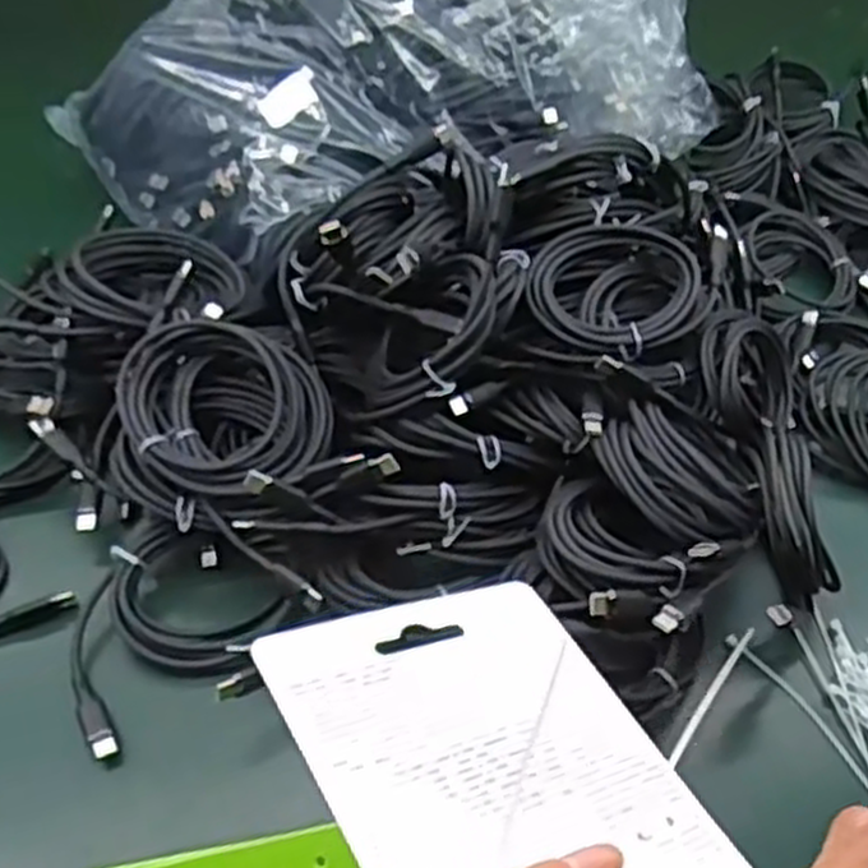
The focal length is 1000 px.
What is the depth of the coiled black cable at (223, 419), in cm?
45.2
